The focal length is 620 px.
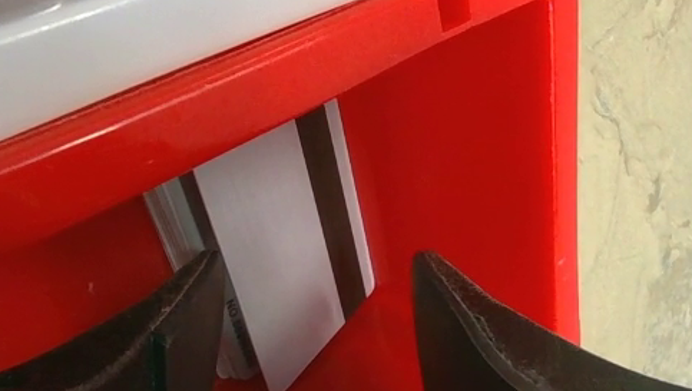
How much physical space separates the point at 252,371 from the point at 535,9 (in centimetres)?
12.2

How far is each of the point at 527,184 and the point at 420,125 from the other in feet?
0.098

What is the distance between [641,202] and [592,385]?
0.307 m

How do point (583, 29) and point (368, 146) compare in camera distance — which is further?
point (583, 29)

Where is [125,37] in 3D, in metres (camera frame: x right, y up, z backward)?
(-0.024, 0.017, -0.066)

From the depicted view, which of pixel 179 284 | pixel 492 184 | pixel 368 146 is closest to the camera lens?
pixel 179 284

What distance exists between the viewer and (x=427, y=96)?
14.3 centimetres

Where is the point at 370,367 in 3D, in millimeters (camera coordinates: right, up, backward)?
(7, -49, -179)

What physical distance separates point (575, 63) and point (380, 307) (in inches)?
3.89

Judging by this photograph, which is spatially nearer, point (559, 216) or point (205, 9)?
point (205, 9)

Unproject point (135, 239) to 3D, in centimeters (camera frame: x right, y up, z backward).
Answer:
(-5.2, -1.1, -15.2)

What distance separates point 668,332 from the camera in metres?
0.430

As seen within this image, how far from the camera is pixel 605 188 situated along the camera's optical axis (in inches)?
12.42

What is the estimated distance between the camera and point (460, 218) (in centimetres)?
15.4

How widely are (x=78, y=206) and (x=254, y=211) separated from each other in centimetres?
9.1

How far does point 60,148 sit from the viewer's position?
6.3cm

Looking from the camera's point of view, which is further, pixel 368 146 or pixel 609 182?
pixel 609 182

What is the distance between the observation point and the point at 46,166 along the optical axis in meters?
0.062

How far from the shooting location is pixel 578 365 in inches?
3.14

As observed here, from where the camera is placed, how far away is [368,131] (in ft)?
0.536

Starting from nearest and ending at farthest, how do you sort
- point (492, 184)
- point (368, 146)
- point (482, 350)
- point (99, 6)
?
point (99, 6) → point (482, 350) → point (492, 184) → point (368, 146)

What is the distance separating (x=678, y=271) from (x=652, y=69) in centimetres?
16.1

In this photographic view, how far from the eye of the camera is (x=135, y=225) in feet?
0.496
